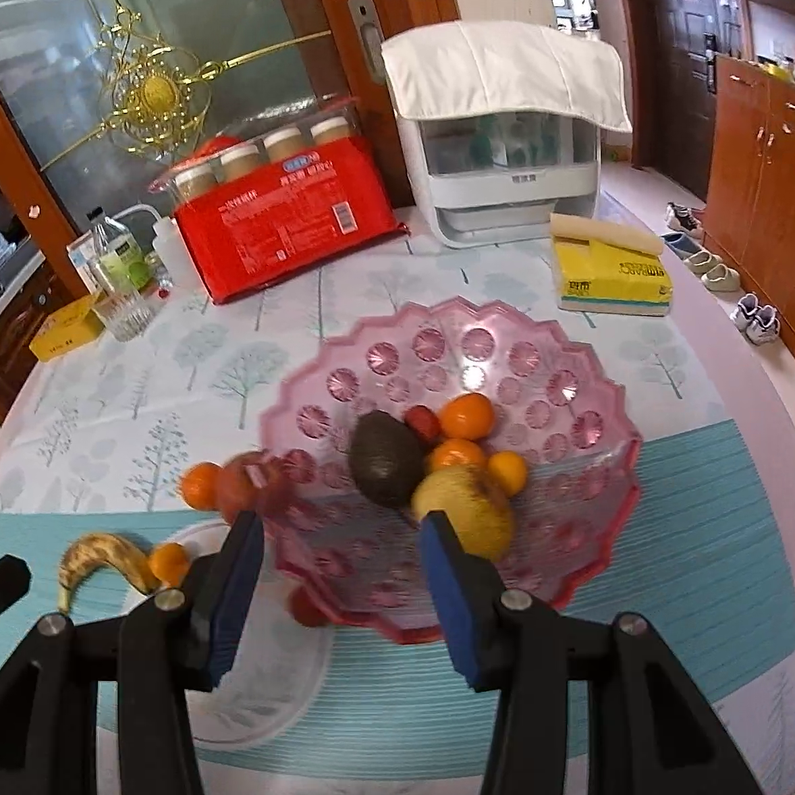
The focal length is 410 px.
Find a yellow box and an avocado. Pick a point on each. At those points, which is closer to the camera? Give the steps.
Yellow box: pixel (75, 324), depth ≈ 62.7 cm
Avocado: pixel (386, 461), depth ≈ 28.8 cm
Depths: 28.8 < 62.7
Answer: avocado
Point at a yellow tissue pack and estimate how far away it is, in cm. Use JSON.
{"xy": [603, 278], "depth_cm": 34.6}
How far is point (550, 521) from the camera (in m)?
0.248
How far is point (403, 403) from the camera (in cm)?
36.0
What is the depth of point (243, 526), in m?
0.108
